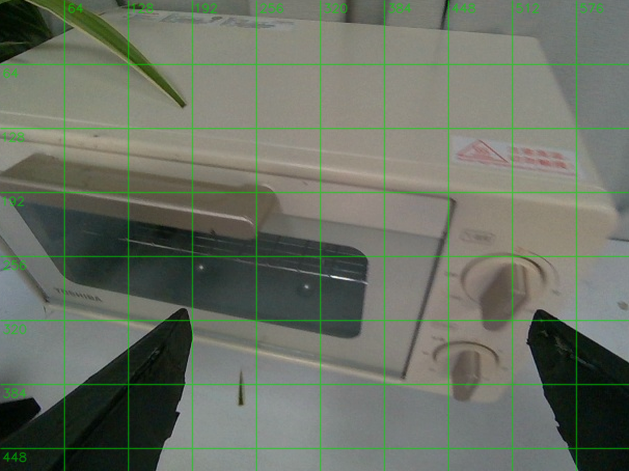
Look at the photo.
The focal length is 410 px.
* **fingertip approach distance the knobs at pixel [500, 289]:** 0.074 m.
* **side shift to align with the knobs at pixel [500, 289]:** Right 0.076 m.
